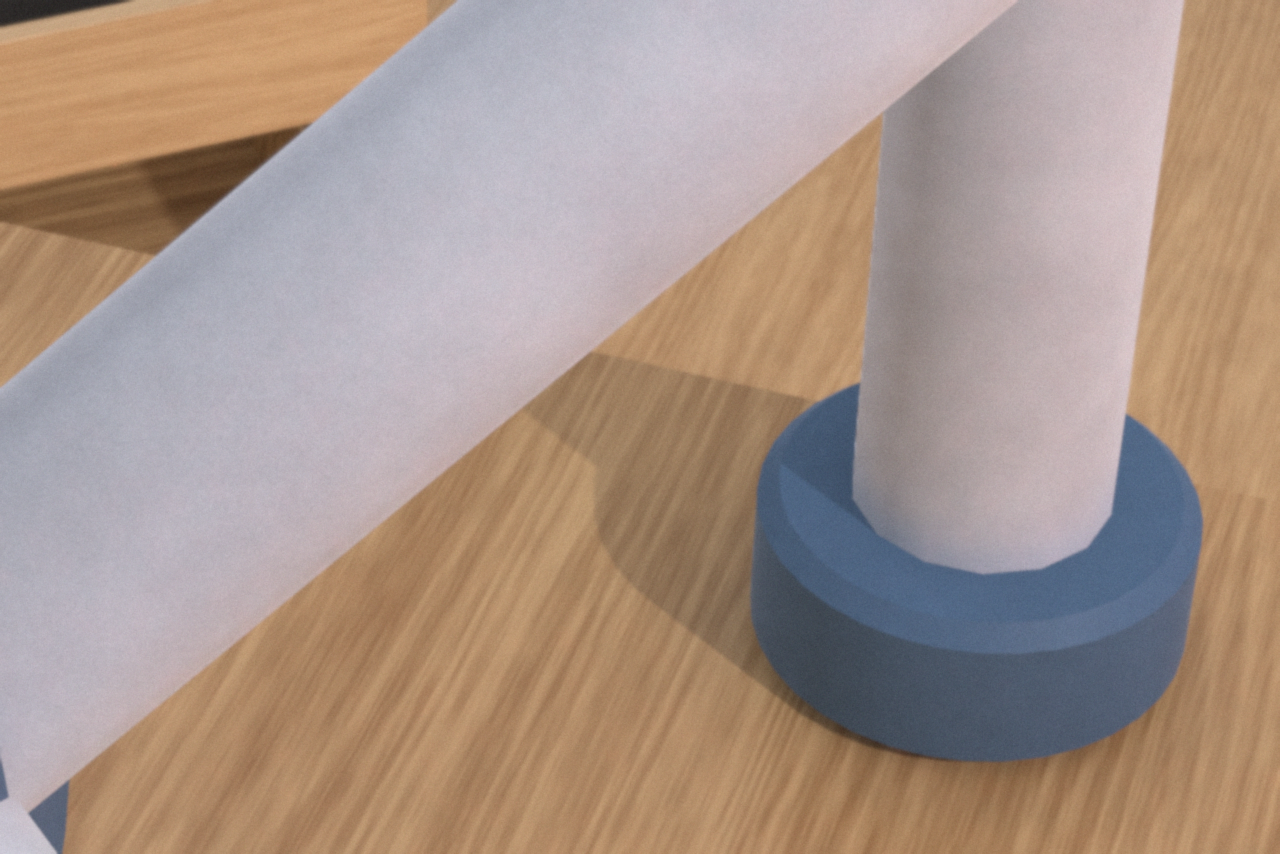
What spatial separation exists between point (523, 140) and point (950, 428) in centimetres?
18.9

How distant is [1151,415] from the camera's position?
212.0cm

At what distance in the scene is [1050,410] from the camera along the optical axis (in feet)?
2.222

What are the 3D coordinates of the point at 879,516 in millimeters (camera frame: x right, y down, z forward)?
(45, 17, 705)

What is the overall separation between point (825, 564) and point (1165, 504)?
68mm

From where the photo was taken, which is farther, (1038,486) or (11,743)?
(1038,486)

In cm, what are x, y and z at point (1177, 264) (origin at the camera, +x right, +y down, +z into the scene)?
(31.7, -9.6, 223.3)

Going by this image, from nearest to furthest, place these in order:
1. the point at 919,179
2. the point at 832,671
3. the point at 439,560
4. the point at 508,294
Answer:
the point at 508,294, the point at 919,179, the point at 832,671, the point at 439,560

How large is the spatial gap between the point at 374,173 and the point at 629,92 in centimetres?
3.7

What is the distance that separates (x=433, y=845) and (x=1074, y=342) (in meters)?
0.148

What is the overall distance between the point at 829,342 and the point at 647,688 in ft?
4.748

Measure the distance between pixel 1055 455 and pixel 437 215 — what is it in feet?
0.664

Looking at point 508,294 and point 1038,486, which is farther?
point 1038,486

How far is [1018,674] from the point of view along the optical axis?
0.692 meters

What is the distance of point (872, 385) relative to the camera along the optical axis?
0.694 m

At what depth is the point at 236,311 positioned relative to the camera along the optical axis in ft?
1.706

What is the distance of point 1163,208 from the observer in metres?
2.278

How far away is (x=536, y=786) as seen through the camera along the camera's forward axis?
70.2cm

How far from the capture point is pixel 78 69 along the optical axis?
1630mm

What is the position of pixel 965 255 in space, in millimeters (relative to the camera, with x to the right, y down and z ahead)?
(56, -30, 657)

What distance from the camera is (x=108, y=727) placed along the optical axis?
1.778 ft

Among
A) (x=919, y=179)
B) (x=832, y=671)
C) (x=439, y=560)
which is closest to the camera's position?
(x=919, y=179)

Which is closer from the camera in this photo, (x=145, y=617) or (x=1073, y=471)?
(x=145, y=617)
